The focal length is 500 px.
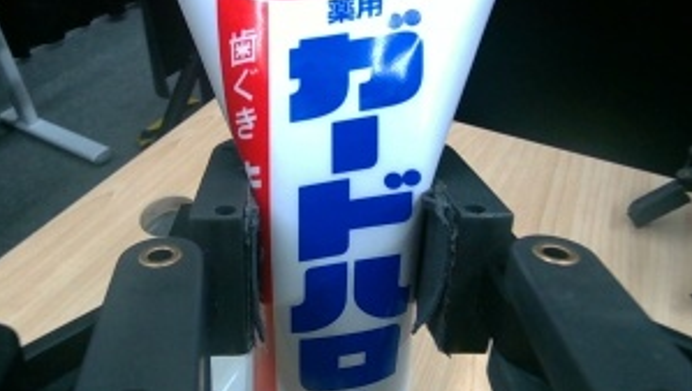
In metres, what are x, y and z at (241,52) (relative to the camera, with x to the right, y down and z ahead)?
(-0.017, -0.023, 0.080)

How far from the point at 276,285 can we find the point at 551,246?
47 millimetres

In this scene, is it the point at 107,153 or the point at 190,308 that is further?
the point at 107,153

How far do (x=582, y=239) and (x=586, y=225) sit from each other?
1.8cm

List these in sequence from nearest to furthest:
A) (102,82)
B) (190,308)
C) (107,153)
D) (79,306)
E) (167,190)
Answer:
(190,308), (79,306), (167,190), (107,153), (102,82)

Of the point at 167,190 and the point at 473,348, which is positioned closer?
the point at 473,348

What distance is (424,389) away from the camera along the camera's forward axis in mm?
309

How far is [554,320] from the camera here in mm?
65

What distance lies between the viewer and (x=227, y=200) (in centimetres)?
8.2

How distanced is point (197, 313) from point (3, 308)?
14.06 inches

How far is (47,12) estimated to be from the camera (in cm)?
186.9

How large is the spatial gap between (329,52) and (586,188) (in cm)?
43.1

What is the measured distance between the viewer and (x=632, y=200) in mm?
446

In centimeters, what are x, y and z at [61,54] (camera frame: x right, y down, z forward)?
(-117.3, -58.2, 194.1)

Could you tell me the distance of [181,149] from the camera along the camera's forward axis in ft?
1.573

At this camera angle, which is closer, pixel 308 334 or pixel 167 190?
pixel 308 334

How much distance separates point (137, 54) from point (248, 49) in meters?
2.128

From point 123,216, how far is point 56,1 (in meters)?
1.941

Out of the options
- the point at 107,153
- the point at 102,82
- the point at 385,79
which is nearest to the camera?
the point at 385,79

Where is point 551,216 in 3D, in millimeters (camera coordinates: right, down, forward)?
(166, 17, 429)

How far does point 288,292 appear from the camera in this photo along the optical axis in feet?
0.308

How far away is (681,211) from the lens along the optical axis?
0.436 metres

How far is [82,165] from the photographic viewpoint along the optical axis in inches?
56.03
